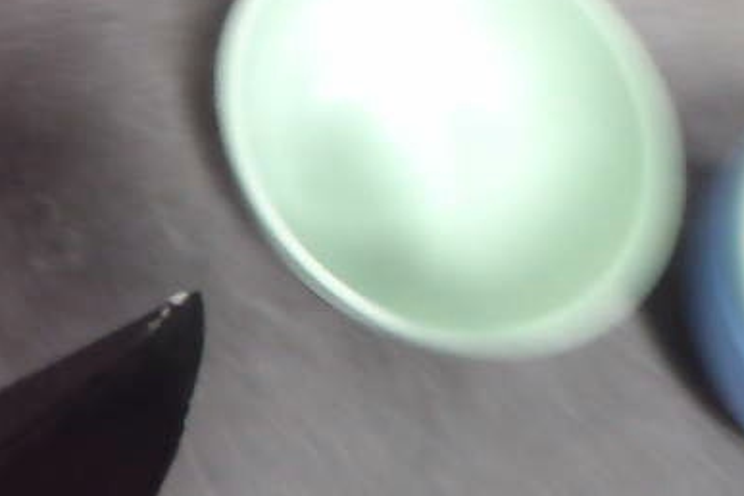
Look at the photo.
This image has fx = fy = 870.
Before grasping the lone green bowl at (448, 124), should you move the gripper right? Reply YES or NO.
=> NO
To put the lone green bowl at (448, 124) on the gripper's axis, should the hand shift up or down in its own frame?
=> down
